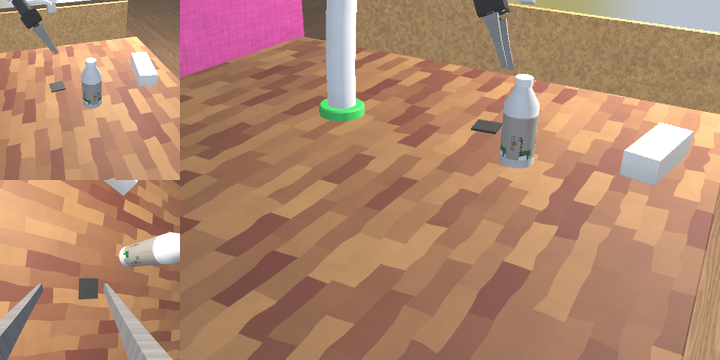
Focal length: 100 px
greater camera distance (the tile at (88, 288), the bottle at (160, 250)): the tile
depth of point (46, 259): 20.1 cm
distance from camera to point (111, 320): 27.0 cm
measured distance point (40, 331) to the bottle at (160, 250): 28.1 cm
distant one of point (85, 259), point (145, 323): point (145, 323)
distance from camera to point (38, 358): 19.0 cm
